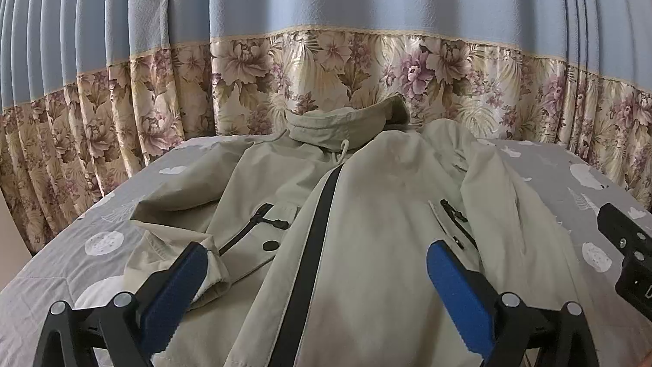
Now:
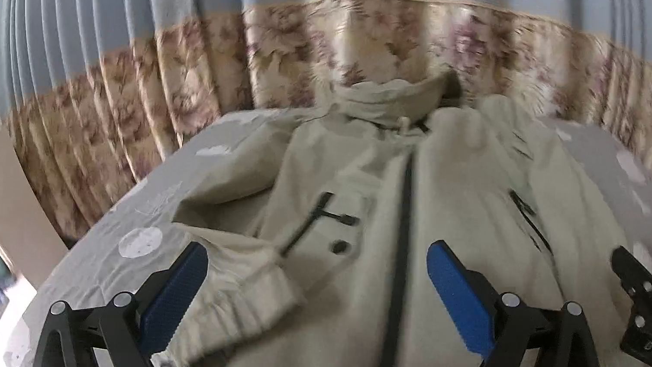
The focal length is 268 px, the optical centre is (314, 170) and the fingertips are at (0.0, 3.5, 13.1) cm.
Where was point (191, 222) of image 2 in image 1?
[146, 220]
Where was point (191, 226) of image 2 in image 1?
[145, 222]
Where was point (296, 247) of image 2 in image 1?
[233, 246]
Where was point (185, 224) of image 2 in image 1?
[140, 221]
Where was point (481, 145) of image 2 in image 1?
[414, 162]
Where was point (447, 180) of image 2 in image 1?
[364, 188]
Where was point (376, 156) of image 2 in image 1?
[312, 173]
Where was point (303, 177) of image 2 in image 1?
[247, 190]
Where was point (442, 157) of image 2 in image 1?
[364, 169]
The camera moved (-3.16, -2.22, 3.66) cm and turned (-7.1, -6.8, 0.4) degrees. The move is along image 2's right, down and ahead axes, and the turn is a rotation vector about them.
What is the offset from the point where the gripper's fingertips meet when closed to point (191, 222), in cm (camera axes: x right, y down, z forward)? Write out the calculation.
In image 1: (146, 220)
Lens distortion: too large to triangulate
Estimated depth ≈ 22.0 cm
Right of the camera ≈ -11.2 cm
Down from the camera ≈ 4.7 cm
Offset = (right, down, depth) - fingertips = (-11.2, 4.7, 22.0) - (0.0, 3.5, 13.1) = (-11.2, 1.2, 8.9) cm
Would the fingertips close on that exact spot? no
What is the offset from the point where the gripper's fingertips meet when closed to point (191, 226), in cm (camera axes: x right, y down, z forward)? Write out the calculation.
In image 1: (145, 222)
Lens distortion: too large to triangulate
Estimated depth ≈ 20.3 cm
Right of the camera ≈ -10.3 cm
Down from the camera ≈ 4.7 cm
Offset = (right, down, depth) - fingertips = (-10.3, 4.7, 20.3) - (0.0, 3.5, 13.1) = (-10.3, 1.2, 7.2) cm
Would the fingertips close on that exact spot? no
